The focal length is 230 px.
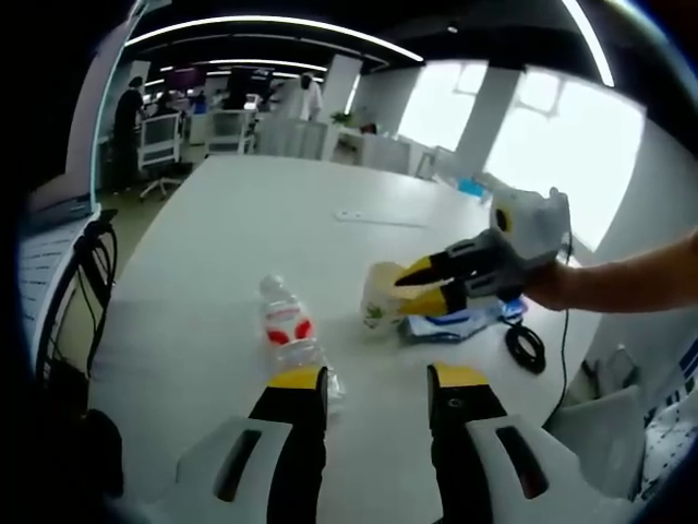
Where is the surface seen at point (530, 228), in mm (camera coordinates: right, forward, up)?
(141, 168, 37)

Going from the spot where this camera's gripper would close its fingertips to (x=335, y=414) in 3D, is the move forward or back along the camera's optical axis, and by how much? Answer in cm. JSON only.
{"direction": "forward", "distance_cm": 7.8}

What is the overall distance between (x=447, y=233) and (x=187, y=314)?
2.256ft

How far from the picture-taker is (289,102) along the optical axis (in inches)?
75.45

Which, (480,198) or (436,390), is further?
(480,198)

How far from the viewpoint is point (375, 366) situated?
0.870 ft

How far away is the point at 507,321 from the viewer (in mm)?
405

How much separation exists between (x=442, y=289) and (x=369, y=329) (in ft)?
0.389

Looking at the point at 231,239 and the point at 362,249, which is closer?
the point at 231,239

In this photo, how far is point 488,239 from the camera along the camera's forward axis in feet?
0.792

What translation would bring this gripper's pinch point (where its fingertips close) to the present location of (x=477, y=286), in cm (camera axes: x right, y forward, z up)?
(10.7, 8.8, 3.4)

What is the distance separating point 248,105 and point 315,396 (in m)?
3.462

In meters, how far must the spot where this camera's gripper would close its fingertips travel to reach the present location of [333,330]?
0.176

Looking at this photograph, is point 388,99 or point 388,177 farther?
point 388,99

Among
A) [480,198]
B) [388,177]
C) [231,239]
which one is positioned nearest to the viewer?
[231,239]

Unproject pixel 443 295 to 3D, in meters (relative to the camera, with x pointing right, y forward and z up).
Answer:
(0.071, 0.221, -0.025)

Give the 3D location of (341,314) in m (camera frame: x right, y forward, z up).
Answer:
(-0.040, 0.316, -0.062)

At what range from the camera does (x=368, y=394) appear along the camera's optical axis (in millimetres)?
232

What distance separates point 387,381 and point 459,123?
3.638 meters

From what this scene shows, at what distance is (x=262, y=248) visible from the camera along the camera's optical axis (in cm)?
37.5

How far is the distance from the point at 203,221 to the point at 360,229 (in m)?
0.358

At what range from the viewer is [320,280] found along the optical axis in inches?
14.11

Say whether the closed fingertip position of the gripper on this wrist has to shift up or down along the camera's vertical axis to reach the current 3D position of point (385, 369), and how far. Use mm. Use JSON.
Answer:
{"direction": "down", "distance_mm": 71}

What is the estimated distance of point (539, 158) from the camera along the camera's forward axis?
6.100ft

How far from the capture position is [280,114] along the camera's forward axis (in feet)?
6.493

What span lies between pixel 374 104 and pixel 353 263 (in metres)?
5.686

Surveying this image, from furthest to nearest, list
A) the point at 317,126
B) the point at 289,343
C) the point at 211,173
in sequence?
the point at 317,126, the point at 211,173, the point at 289,343
